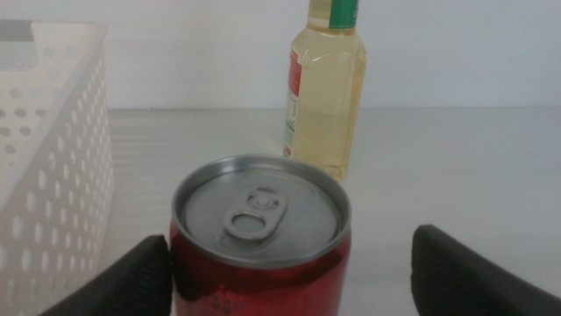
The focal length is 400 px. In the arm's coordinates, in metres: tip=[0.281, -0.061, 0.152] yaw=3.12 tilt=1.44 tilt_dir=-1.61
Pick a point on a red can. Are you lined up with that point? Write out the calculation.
Red can: at (261, 246)
Going straight down, the gripper lands at: (293, 261)
Gap right in the picture: about -0.010 m
Gap up in the picture: about -0.008 m (measured parallel to the ground, though from here the point appears above the landing spot)
Picture right, in the arm's axes = (cos(yaw), sin(yaw)) = (cos(3.12), sin(3.12)) = (-1.000, 0.022)
Picture up, in the arm's axes = (-sin(yaw), cos(yaw)) = (-0.022, -1.000)
Move = gap right * picture right + gap up * picture up = -0.010 * (-1.000, 0.022) + (-0.008) * (-0.022, -1.000) = (0.010, 0.008) m
Target = tip + move = (0.281, -0.061) + (0.010, 0.008) = (0.291, -0.053) m
Distance to move = sqrt(0.010^2 + 0.008^2) = 0.013 m
Lined up (within 0.02 m)? 0.013 < 0.02, so yes
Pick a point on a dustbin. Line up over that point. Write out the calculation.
Dustbin: at (53, 158)
Going straight down, the gripper lands at: (293, 261)
Gap right in the picture: about -0.104 m
Gap up in the picture: about 0.066 m
Picture right, in the arm's axes = (cos(yaw), sin(yaw)) = (cos(3.12), sin(3.12)) = (-1.000, 0.022)
Picture up, in the arm's axes = (-sin(yaw), cos(yaw)) = (-0.022, -1.000)
Move = gap right * picture right + gap up * picture up = -0.104 * (-1.000, 0.022) + 0.066 * (-0.022, -1.000) = (0.103, -0.068) m
Target = tip + move = (0.281, -0.061) + (0.103, -0.068) = (0.384, -0.129) m
Distance to move = sqrt(0.103^2 + (-0.068)^2) = 0.123 m
Already lined up (within 0.02 m)? 0.123 >= 0.02, so no
